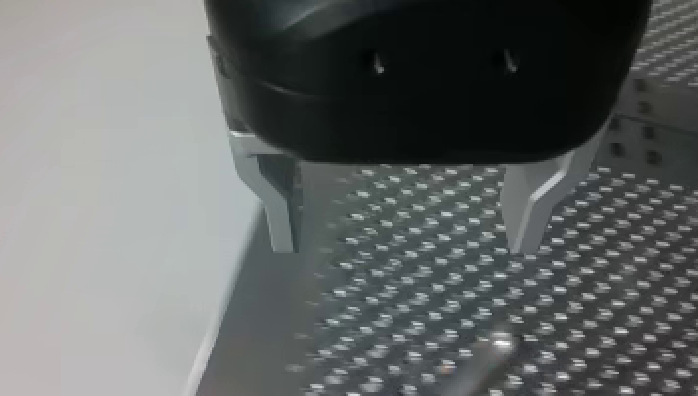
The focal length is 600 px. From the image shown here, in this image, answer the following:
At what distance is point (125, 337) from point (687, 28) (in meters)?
0.595

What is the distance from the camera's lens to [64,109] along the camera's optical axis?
1.406ft

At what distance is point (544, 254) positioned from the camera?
1.327ft

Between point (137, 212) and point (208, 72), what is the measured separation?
15.9cm

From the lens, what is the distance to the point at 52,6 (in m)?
0.500

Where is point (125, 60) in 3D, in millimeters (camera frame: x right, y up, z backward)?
(-176, 109, -482)

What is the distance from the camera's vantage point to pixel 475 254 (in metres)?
0.395

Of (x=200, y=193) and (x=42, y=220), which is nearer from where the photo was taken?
(x=42, y=220)

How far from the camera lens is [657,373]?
1.194 feet

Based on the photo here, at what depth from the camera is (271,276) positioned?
36.1 cm

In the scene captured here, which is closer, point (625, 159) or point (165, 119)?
point (165, 119)

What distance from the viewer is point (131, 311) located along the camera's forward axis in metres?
0.337

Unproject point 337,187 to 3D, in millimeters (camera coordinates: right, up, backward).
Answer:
(-8, 7, -412)

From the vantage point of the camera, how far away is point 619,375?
359mm

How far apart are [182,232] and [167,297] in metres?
0.046

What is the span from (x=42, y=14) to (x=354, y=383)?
0.387 metres

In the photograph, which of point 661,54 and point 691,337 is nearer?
point 691,337

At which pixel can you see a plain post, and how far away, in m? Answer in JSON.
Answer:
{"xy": [473, 379], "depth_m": 0.203}
